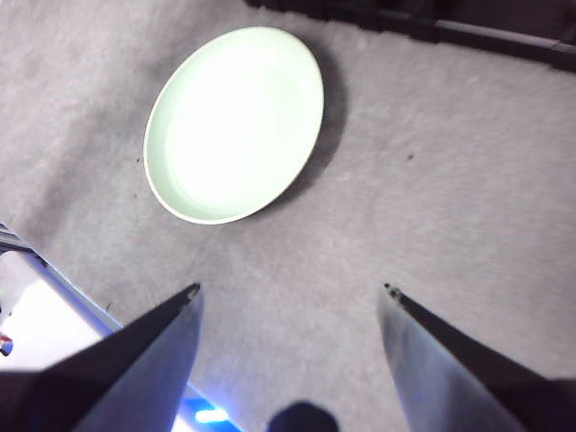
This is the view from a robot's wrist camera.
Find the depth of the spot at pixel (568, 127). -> 290 millimeters
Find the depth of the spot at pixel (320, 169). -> 373 millimeters
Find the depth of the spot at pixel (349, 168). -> 360 millimeters
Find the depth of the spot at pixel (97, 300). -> 451 millimeters
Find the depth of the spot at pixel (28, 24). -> 668 millimeters
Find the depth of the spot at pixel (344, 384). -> 316 millimeters
